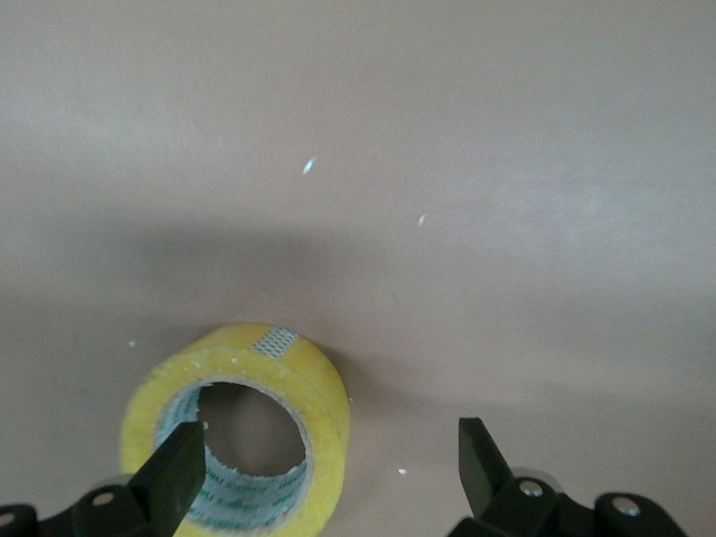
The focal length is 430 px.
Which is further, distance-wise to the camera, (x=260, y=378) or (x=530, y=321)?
(x=530, y=321)

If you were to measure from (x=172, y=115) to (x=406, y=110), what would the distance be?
0.116m

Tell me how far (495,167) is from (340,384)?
0.434 feet

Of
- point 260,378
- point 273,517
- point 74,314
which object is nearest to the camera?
point 260,378

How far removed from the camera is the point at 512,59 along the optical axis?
0.205m

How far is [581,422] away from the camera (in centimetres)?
22.1

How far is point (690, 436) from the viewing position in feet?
0.722

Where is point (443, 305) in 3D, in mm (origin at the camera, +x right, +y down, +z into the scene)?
(42, 18, 218)

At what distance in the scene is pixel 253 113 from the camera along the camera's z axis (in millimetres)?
212

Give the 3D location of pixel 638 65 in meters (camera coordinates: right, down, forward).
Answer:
(0.131, -0.097, 0.203)

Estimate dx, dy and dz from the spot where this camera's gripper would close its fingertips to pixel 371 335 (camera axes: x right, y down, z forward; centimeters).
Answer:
(1.6, -2.7, 5.7)

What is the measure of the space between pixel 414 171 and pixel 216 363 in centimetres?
12.7

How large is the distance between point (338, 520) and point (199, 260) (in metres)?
0.158

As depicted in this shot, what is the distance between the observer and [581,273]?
0.702 ft

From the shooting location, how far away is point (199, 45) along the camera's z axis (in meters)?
0.210

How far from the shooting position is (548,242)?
8.39 inches

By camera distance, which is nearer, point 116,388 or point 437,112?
point 437,112

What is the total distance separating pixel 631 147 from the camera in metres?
0.207

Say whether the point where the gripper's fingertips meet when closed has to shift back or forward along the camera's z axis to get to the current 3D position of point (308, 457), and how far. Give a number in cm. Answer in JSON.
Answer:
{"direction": "forward", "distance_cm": 2.8}

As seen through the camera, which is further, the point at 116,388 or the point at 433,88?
the point at 116,388

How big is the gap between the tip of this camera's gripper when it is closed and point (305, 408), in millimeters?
26

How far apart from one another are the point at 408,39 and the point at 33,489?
1.024ft

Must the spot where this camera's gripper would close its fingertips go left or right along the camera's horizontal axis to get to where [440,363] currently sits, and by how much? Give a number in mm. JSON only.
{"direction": "right", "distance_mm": 51}

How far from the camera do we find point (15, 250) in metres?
0.225

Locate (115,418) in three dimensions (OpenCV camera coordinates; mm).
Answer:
(-134, 82, 235)

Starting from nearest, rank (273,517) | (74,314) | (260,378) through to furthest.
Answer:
(260,378) < (273,517) < (74,314)

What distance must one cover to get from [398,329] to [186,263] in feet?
0.373
